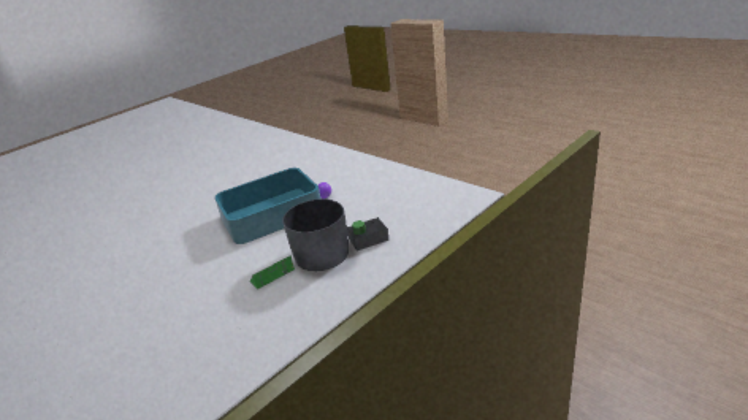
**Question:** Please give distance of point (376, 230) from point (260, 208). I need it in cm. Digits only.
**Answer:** 34

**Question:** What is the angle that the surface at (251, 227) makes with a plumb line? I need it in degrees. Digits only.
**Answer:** 0

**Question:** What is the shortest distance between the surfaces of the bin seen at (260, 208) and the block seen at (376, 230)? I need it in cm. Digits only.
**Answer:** 13

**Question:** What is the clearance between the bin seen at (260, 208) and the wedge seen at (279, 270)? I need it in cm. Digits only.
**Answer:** 12

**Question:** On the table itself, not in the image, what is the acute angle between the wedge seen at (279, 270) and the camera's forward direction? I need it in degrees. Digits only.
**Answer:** 56

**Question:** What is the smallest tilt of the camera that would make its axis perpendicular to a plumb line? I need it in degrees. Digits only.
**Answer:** 31

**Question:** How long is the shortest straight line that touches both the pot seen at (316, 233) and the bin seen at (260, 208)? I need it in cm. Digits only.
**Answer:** 8

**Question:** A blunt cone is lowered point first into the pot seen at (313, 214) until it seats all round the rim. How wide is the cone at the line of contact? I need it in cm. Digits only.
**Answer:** 12

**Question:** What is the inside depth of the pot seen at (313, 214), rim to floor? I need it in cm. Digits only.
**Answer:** 9

